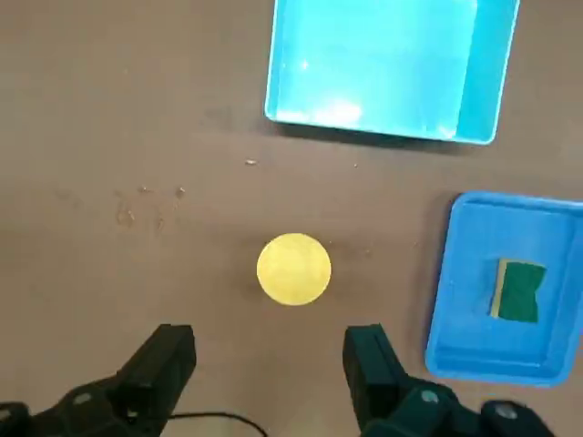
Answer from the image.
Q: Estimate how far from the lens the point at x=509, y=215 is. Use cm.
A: Estimated at 60.8 cm.
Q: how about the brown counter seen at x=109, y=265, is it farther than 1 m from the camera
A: no
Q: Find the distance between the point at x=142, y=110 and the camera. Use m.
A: Looks like 0.572 m.
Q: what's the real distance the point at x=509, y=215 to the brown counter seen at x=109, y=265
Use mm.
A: Looks like 701 mm.
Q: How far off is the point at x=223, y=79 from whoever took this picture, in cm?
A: Close to 56.7 cm.
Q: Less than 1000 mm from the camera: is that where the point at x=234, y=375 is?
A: yes
